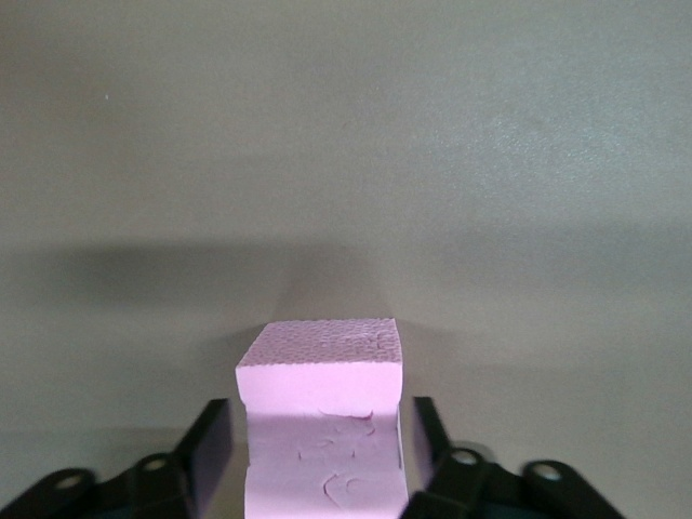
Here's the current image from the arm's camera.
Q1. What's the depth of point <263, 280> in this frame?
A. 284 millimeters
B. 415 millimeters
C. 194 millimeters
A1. C.

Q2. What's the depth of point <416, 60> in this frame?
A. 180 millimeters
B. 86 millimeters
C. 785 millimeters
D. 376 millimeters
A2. A.

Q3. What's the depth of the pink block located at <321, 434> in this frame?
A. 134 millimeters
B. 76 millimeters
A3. A.

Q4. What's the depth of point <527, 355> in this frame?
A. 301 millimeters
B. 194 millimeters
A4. B.

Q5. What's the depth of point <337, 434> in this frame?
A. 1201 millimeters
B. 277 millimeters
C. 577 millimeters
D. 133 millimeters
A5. D.

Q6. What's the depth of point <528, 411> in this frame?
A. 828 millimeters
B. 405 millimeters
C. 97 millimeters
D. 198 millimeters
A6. D.

